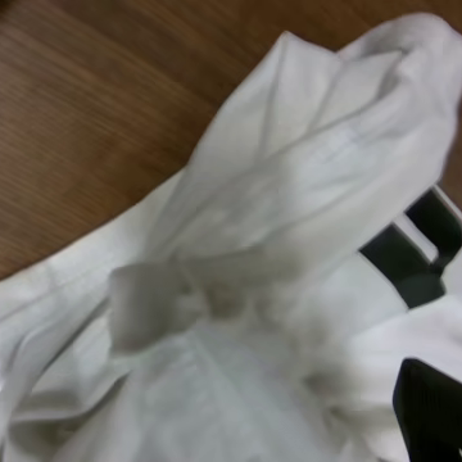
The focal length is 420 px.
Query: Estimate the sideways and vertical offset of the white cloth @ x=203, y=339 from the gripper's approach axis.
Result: Move the gripper 0.003 m to the right and 0.051 m down.
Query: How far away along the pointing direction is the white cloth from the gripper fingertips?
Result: That'd be 0.073 m.
